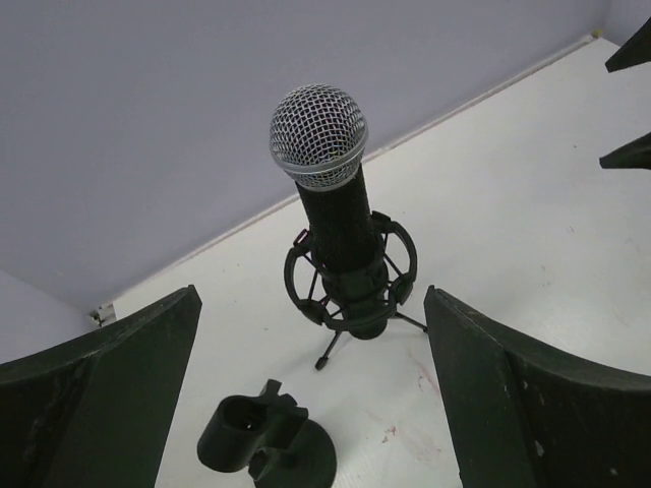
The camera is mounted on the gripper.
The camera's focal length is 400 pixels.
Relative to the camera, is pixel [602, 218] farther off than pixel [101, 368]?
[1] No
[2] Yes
2
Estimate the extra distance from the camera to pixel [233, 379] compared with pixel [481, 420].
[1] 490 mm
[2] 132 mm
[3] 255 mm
1
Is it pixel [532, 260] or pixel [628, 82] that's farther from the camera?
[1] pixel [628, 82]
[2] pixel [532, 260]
1
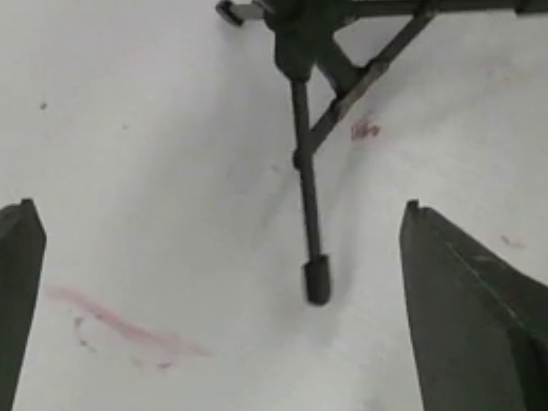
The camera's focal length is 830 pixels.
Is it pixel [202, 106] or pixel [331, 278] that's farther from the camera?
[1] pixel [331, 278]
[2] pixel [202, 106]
2
